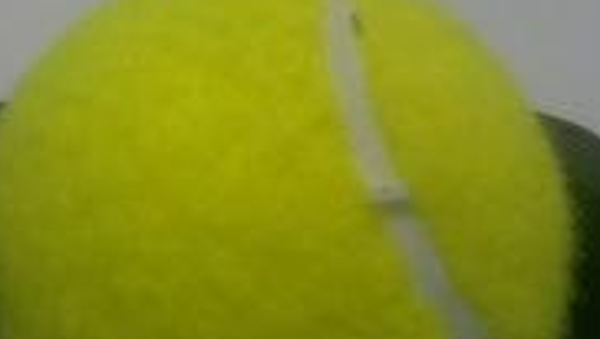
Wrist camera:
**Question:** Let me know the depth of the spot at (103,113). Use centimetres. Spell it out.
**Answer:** six centimetres

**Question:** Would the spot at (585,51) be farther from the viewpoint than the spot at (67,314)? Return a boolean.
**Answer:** true

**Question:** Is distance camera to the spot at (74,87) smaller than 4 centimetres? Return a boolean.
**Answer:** false

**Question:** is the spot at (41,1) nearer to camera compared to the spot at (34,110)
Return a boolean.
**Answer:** false

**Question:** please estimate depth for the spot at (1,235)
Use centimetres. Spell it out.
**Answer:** seven centimetres

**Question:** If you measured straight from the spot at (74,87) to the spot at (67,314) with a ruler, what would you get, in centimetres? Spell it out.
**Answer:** two centimetres

